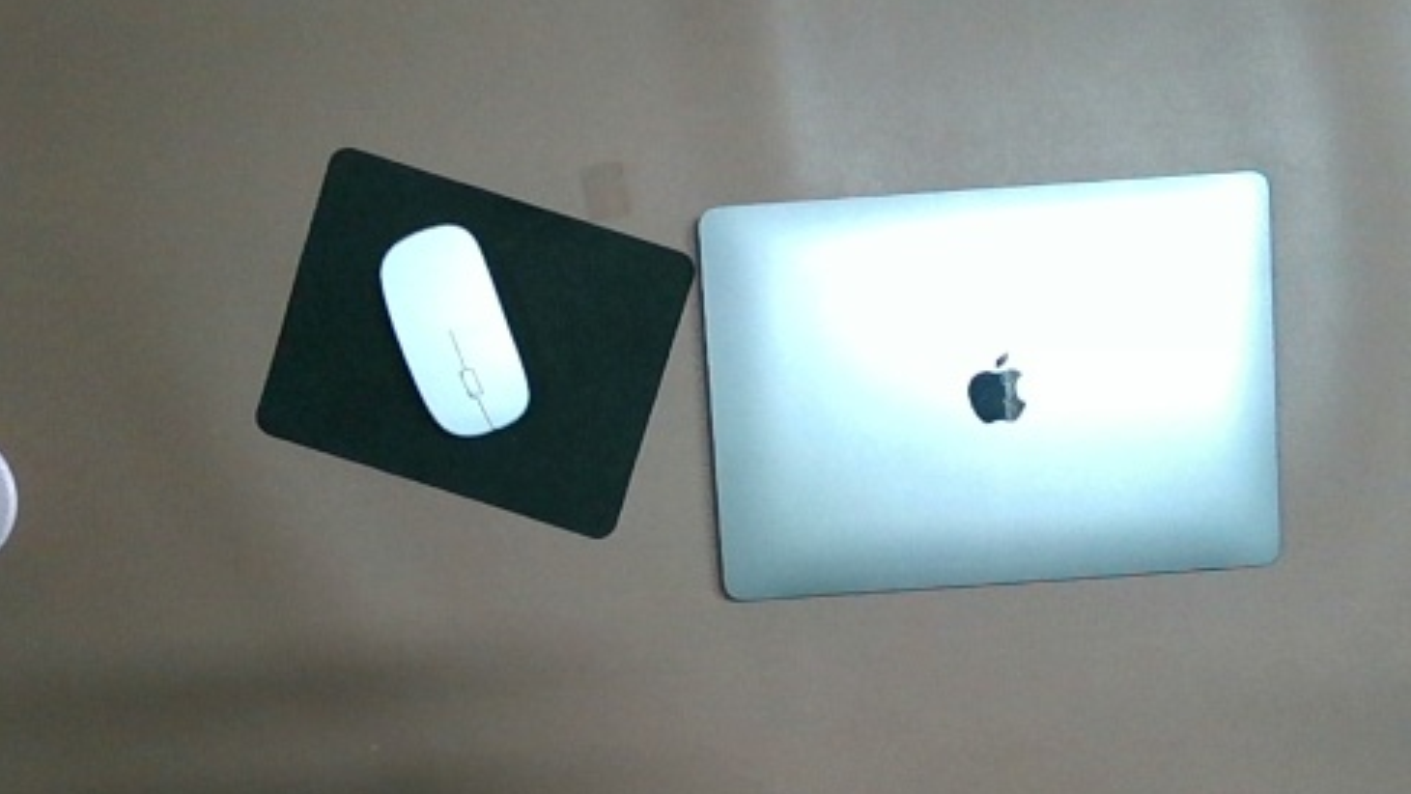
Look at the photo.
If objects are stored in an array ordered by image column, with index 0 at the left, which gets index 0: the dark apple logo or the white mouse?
the white mouse

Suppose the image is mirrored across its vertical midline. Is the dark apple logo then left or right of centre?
left

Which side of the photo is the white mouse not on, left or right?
right

